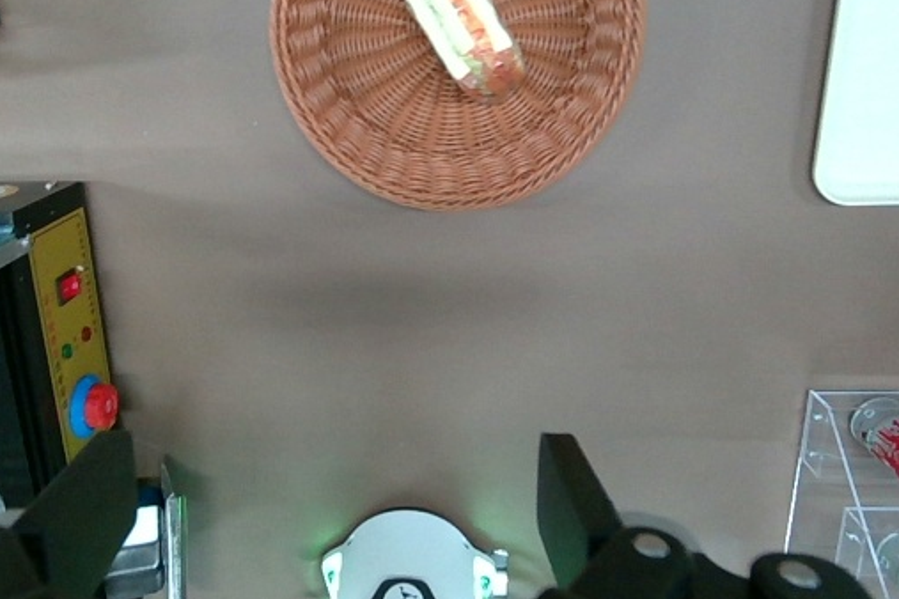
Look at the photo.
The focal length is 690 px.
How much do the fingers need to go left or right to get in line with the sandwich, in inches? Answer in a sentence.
Lining my fingers up with the sandwich takes a sideways move of 2.3 inches right.
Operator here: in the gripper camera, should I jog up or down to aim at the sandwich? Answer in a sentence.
Pointing the TCP at the sandwich means moving it in the image up.
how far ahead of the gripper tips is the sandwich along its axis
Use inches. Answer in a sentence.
The along-axis distance from the fingertips to the sandwich works out to 14.0 inches.
